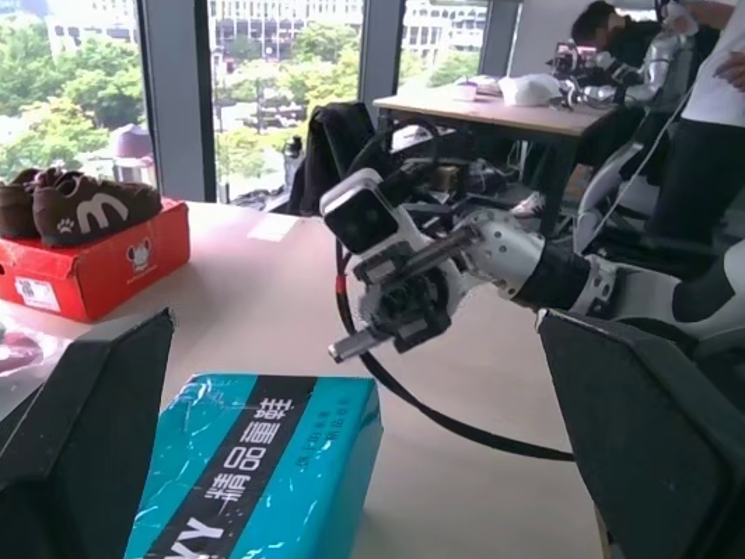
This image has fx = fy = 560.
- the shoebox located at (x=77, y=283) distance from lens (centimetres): 51.5
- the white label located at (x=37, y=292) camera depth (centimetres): 52.6
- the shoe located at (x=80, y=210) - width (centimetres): 5.9
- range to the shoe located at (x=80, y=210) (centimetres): 51.3
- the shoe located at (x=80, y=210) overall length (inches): 4.4
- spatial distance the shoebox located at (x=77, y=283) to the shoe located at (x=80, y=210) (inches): 2.7
